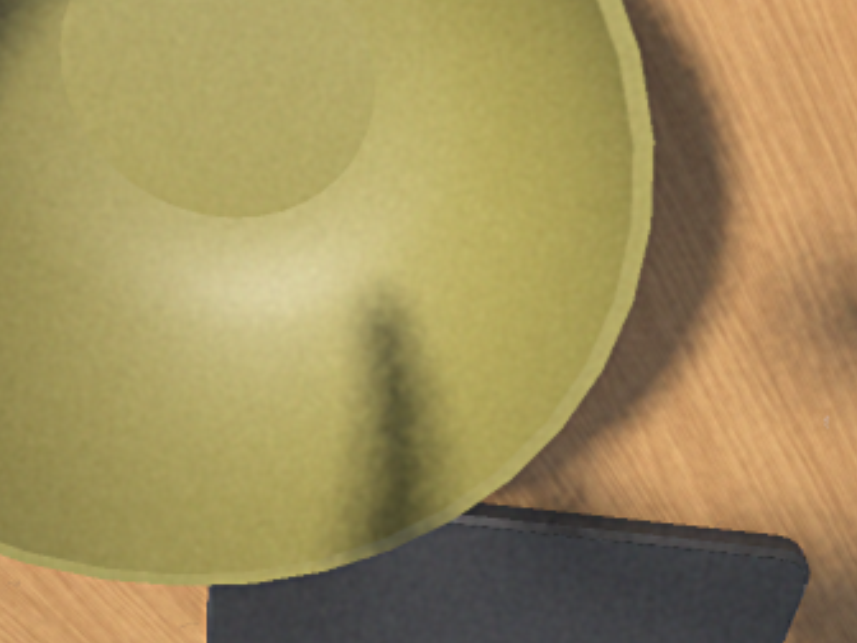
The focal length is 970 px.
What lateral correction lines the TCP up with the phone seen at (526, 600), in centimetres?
Right by 1.9 centimetres.
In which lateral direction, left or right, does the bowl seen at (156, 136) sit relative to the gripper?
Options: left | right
left
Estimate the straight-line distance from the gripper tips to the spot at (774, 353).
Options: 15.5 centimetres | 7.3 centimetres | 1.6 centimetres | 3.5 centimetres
15.5 centimetres
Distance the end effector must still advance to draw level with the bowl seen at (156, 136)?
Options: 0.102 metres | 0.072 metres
0.102 metres
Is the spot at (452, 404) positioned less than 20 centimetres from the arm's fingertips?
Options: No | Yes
Yes
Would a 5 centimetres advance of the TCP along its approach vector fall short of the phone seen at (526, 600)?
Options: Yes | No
Yes
